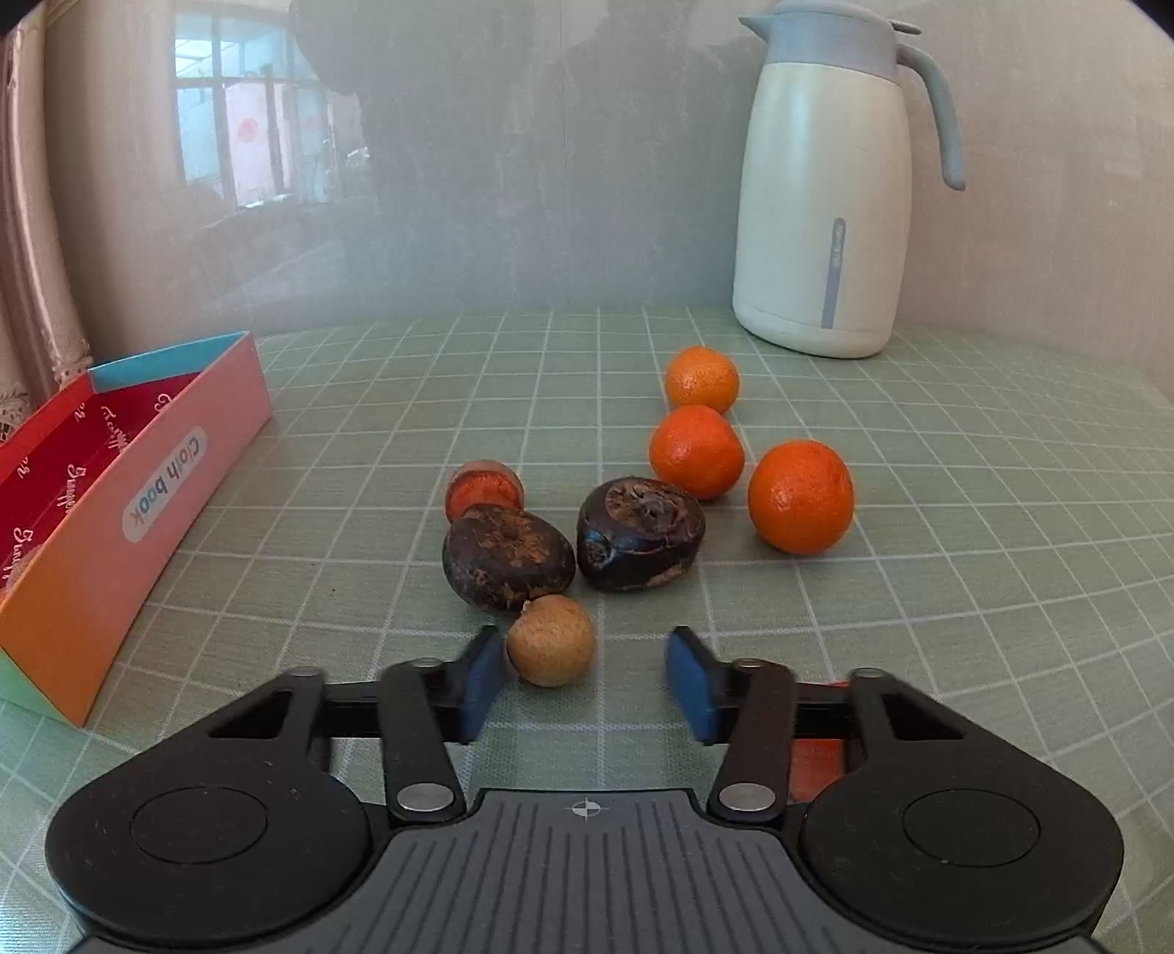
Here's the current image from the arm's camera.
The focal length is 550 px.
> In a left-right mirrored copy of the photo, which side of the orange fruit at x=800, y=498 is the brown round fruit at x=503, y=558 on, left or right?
right
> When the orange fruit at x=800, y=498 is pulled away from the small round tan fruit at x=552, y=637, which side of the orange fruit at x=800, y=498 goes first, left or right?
right
